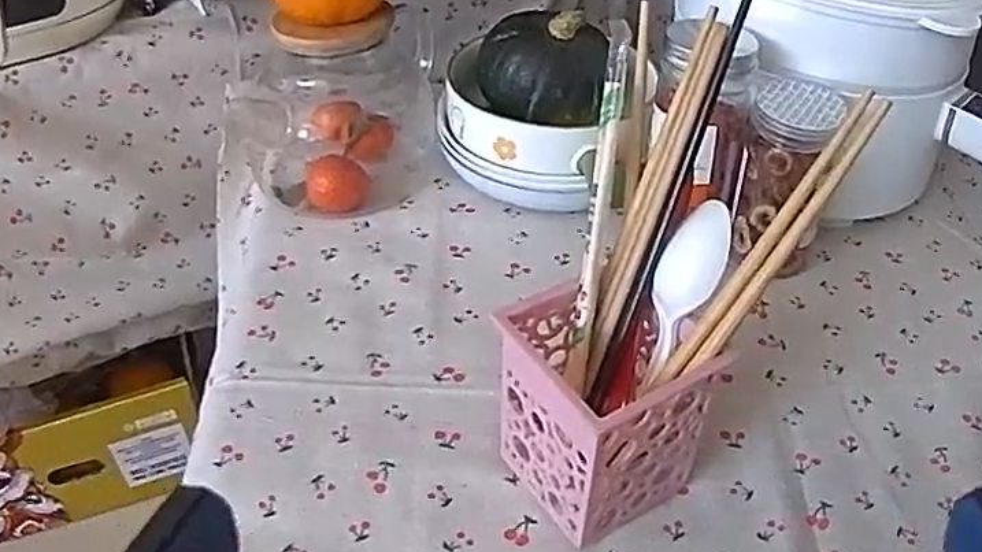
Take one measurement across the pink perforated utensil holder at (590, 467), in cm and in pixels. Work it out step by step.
Real size: about 9.9 cm
Opposite edges: (500, 382), (690, 469)
Size in the image = sqrt((690 - 500)^2 + (469 - 382)^2) = 209 px
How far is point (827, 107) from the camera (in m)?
0.49
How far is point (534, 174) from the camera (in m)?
0.54
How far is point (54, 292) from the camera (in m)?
0.59
